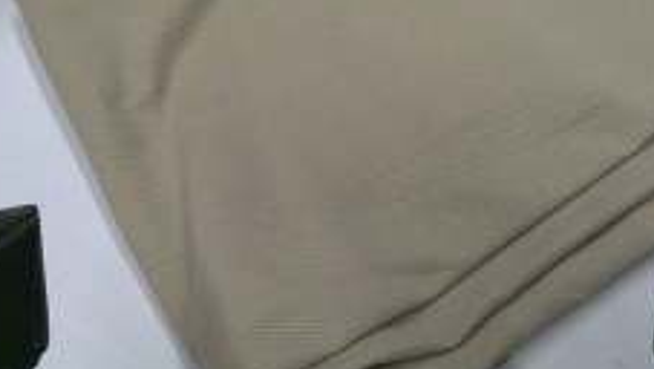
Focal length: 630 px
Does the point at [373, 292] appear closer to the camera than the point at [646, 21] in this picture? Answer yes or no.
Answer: Yes.
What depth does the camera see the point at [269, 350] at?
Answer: The camera is 12.7 centimetres from the point at [269, 350].
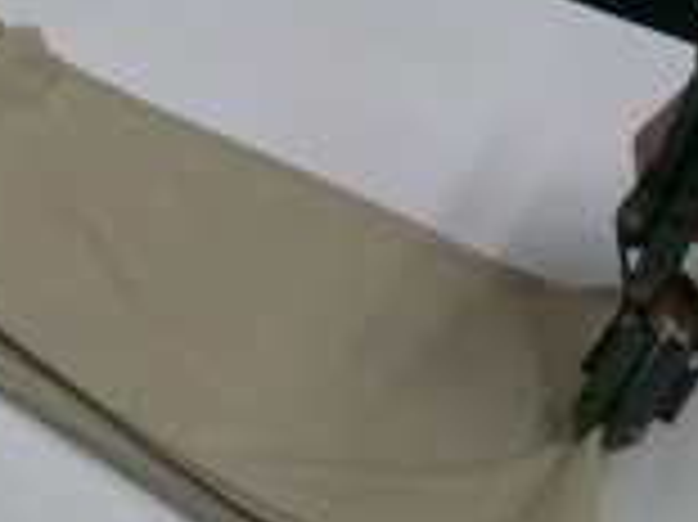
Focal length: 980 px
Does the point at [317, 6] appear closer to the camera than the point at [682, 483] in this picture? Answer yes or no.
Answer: No.
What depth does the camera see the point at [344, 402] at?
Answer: The camera is 32.2 centimetres from the point at [344, 402].
